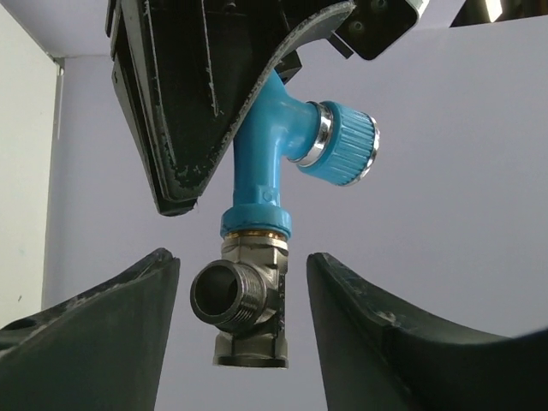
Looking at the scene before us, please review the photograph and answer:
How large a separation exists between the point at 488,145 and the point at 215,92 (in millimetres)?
813

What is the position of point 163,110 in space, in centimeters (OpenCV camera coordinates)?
(-3.9, -3.3, 12.6)

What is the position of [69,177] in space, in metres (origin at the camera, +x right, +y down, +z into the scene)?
(-0.466, -0.064, 0.808)

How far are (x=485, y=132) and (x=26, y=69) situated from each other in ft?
3.126

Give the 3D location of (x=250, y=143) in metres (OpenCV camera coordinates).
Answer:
(-0.009, -0.024, 0.144)

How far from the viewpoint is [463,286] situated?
2.402 feet

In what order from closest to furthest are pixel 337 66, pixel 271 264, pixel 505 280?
pixel 271 264 → pixel 505 280 → pixel 337 66

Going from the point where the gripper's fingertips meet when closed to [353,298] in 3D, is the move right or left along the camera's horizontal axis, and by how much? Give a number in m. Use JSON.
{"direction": "right", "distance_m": 0.032}

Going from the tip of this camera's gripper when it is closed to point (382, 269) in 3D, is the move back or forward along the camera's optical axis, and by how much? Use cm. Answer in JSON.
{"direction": "forward", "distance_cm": 59.3}

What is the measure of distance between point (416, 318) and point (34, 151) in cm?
83.5

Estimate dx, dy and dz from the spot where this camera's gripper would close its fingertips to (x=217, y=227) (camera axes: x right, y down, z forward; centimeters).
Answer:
(-11.1, 2.9, 64.2)

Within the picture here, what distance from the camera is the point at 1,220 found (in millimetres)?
603

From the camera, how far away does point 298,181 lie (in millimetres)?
783

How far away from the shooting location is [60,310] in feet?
0.252

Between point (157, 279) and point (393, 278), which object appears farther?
point (393, 278)

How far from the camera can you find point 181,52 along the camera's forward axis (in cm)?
13.1

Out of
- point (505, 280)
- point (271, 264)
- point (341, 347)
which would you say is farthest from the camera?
point (505, 280)

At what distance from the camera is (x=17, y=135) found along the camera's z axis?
66.1 cm

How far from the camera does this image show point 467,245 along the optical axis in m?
0.750

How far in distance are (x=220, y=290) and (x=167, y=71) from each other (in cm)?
7.8

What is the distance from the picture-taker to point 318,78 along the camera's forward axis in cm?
83.9

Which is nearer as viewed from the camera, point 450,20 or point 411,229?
point 411,229

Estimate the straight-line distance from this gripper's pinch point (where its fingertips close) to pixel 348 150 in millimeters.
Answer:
65

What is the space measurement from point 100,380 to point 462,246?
2.600ft

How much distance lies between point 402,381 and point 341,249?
70.2cm

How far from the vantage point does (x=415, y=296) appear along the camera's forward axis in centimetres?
72.9
